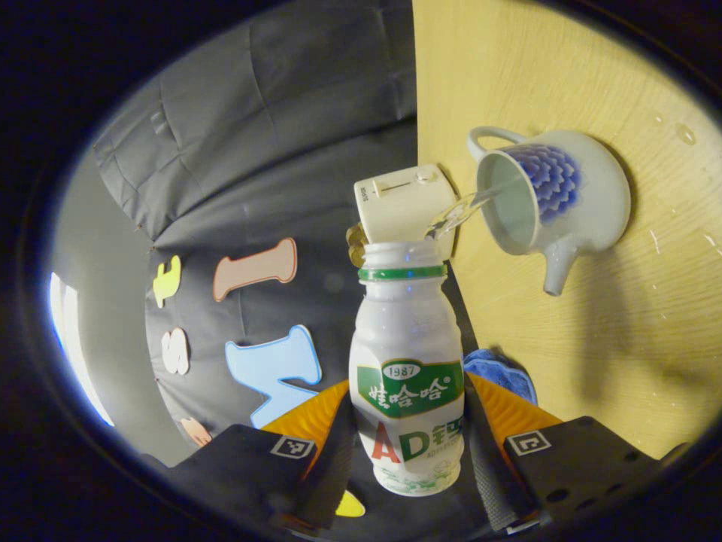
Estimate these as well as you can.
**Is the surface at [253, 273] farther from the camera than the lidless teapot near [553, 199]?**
yes

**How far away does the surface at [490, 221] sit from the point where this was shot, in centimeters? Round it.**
20 cm

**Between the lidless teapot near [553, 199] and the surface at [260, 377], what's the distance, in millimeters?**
709 mm

